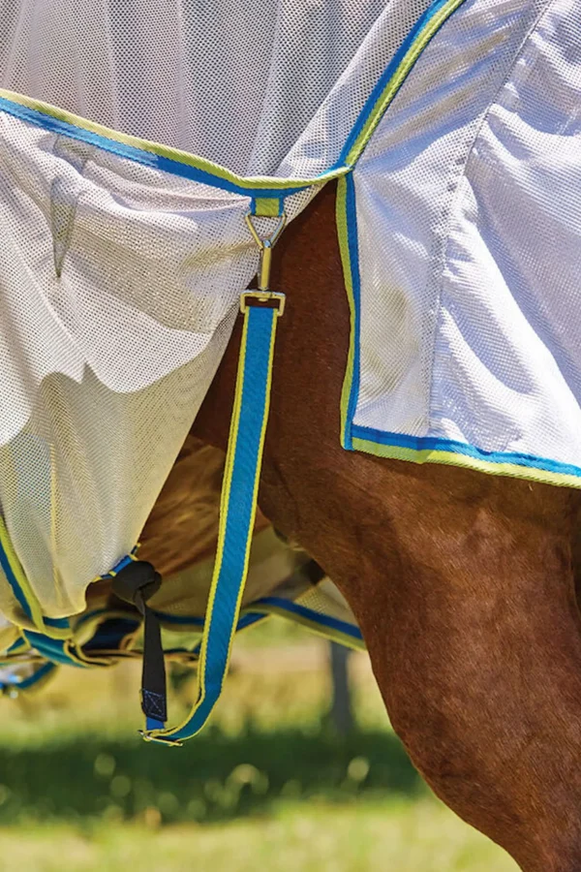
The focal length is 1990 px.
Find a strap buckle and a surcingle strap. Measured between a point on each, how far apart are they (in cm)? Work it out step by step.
Strap buckle: pixel (265, 249), depth ≈ 210.6 cm
Surcingle strap: pixel (232, 513), depth ≈ 218.0 cm
Gap in the image plane ≈ 28.4 cm
Depth gap = 218.0 - 210.6 = 7.4 cm
Straight-line distance = √(gap in the image plane² + depth gap²) = √(28.4² + 7.4²) = 29.3 cm
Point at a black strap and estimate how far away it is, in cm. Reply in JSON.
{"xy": [153, 651], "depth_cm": 241.3}
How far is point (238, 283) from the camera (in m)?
2.133
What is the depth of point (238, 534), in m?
2.185
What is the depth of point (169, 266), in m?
2.111
